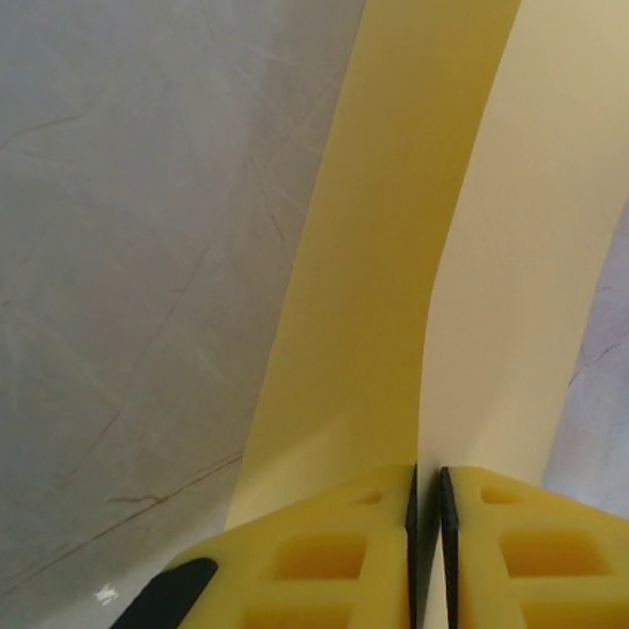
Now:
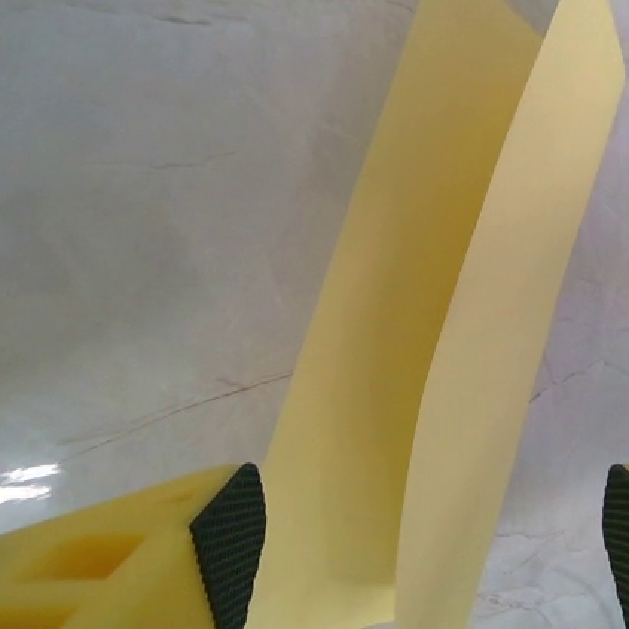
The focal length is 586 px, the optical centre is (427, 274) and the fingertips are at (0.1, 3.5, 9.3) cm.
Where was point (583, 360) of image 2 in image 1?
[620, 330]
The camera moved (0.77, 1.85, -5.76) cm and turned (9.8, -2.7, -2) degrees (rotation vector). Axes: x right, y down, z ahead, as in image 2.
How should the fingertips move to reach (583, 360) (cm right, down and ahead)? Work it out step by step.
Match in image 1: (620, 330)
Lens distortion: small
Corrected for the turn = (620, 330) rotated by (-9.8, 2.7, 2) degrees = (654, 443)
Shift in y = 443 - 360 = 83 px
Pixels from centre = 443 - 274 = 169 px
Depth = (focal length × move down - pixels from centre × move ahead) / shift = (586 × 1.85 - 169 × (-5.76)) / 83 = (1084.1 - (-973.44)) / 83 = 2057.54 / 83 = 24.8 cm
Right of the camera = (x - centre x) × depth / focal length = (583 - 427) × 24.8 / 586 = 6.6 cm
Down from the camera = (y - centre y) × depth / focal length = (360 - 274) × 24.8 / 586 = 3.6 cm
Offset = (right, down, depth) - fingertips = (6.6, 3.6, 24.8) - (0.1, 3.5, 9.3) = (6.5, 0.1, 15.5) cm
Between the fingers? no
